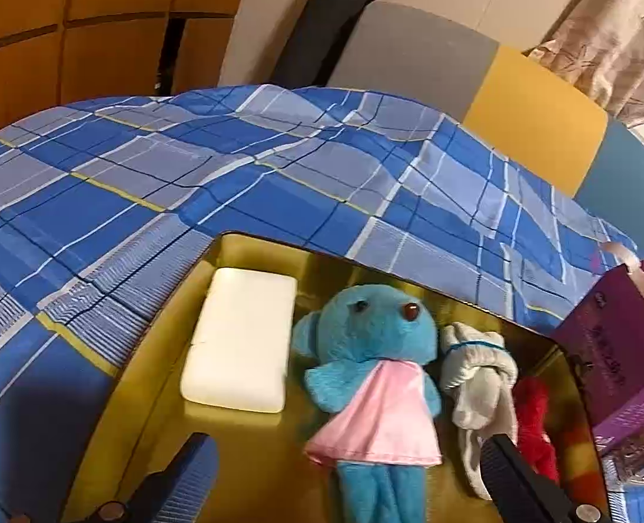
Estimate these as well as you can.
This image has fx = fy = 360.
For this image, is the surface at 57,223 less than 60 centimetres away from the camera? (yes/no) Yes
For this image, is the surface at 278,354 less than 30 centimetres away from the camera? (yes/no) Yes
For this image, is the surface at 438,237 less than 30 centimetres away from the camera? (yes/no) No
